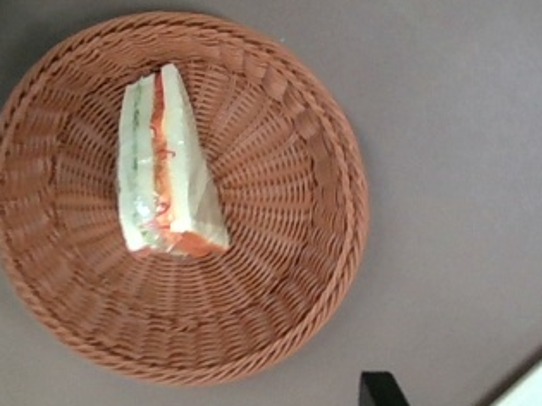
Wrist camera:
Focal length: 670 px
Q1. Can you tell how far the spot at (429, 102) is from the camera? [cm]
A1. 52.7 centimeters.

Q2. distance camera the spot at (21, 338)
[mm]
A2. 607 millimeters.

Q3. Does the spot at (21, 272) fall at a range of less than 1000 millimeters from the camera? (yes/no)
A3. Yes.

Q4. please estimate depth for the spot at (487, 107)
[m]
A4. 0.525 meters.

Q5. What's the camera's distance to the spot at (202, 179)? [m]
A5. 0.487 meters.

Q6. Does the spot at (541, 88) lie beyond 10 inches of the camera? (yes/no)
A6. Yes.

